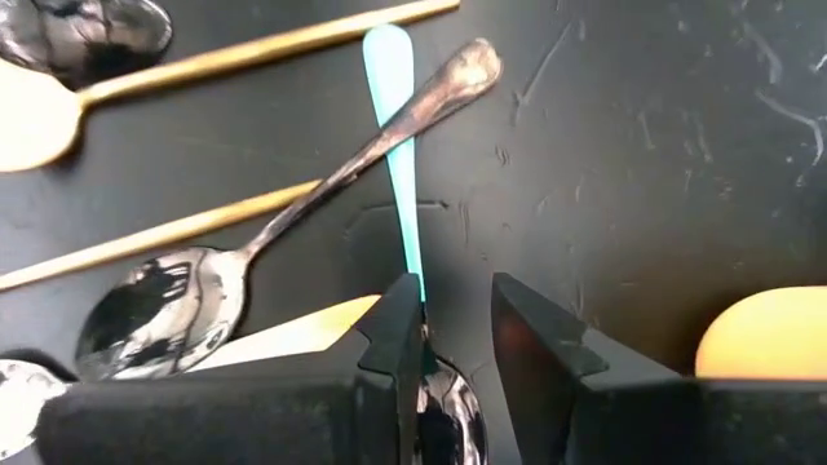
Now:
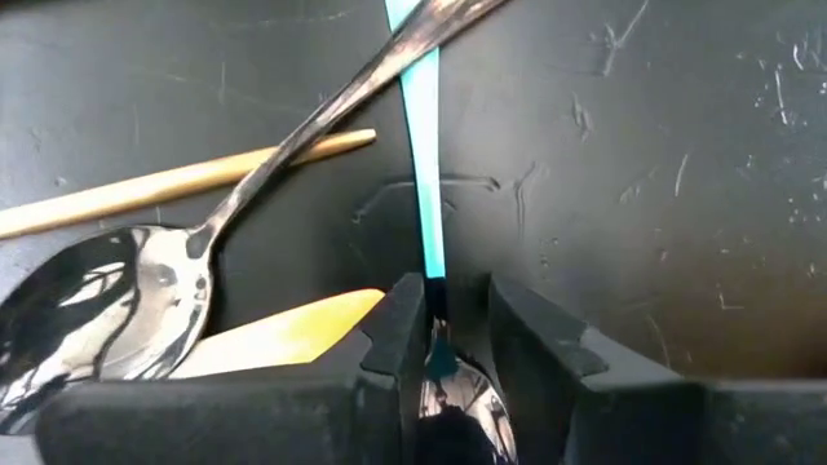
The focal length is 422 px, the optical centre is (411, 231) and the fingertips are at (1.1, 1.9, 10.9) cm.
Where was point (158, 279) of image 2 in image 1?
[212, 283]
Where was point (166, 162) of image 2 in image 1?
[208, 203]
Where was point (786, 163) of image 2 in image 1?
[659, 177]
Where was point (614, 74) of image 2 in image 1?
[523, 124]
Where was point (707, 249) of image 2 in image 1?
[604, 242]
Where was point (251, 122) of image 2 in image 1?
[272, 170]
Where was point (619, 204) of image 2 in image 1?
[537, 213]
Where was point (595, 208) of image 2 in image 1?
[519, 218]
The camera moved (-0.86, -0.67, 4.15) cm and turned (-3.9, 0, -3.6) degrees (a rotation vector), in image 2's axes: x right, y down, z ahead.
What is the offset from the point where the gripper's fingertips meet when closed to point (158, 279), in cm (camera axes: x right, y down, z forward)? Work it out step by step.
Same point in image 1: (212, 283)
Lens distortion: small
Corrected for the turn = (212, 283) rotated by (3.9, 0, 3.6) degrees = (211, 242)
Parallax in x = 211 - 158 = 53 px
Pixels from centre = 211 - 411 = -200 px
Depth = (focal length × move right - pixels from centre × move ahead) / parallax = (422 × (-0.86) - (-200) × 4.15) / 53 = (-362.92 - (-830)) / 53 = 467.08 / 53 = 8.8 cm
Right of the camera = (x - centre x) × depth / focal length = (158 - 411) × 8.8 / 422 = -5.3 cm
Down from the camera = (y - centre y) × depth / focal length = (279 - 231) × 8.8 / 422 = 1.0 cm
Offset = (right, down, depth) - fingertips = (-5.3, 1.0, 8.8) - (1.1, 1.9, 10.9) = (-6.4, -0.9, -2.1) cm
Is that point where the fingertips would close? no
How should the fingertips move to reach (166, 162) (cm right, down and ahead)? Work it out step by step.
Same point in image 1: (208, 203)
Lens distortion: small
Corrected for the turn = (208, 203) rotated by (3.9, 0, 3.6) degrees = (209, 161)
Parallax in x = 209 - 166 = 43 px
Pixels from centre = 209 - 411 = -202 px
Depth = (focal length × move right - pixels from centre × move ahead) / parallax = (422 × (-0.86) - (-202) × 4.15) / 43 = (-362.92 - (-838.3)) / 43 = 475.38 / 43 = 11.1 cm
Right of the camera = (x - centre x) × depth / focal length = (166 - 411) × 11.1 / 422 = -6.4 cm
Down from the camera = (y - centre y) × depth / focal length = (162 - 231) × 11.1 / 422 = -1.8 cm
Offset = (right, down, depth) - fingertips = (-6.4, -1.8, 11.1) - (1.1, 1.9, 10.9) = (-7.5, -3.7, 0.2) cm
Is that point where the fingertips would close? no
